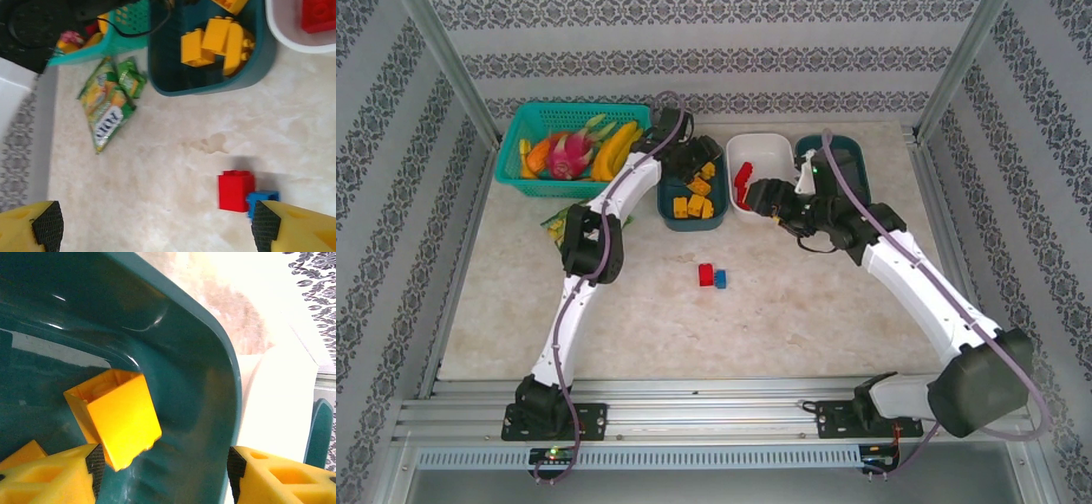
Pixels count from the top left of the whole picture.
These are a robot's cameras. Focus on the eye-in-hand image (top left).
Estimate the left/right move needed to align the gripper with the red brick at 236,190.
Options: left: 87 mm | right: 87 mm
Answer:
right: 87 mm
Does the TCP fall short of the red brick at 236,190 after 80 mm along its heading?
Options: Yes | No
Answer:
Yes
